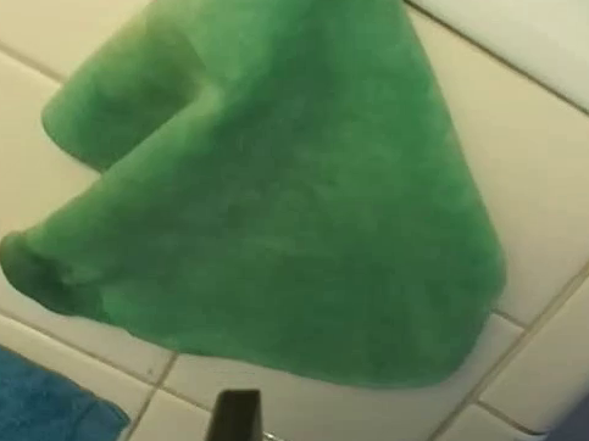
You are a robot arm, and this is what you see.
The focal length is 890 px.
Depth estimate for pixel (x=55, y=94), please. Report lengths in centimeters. Roughly 31.0 cm.
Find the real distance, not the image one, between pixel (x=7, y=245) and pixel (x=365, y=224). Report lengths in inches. 5.3 in or so.
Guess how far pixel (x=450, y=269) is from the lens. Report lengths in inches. Close to 12.5 in.
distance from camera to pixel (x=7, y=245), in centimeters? About 34.3 cm.
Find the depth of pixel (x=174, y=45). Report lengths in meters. I'd say 0.271 m.
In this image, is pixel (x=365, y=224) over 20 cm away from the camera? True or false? true
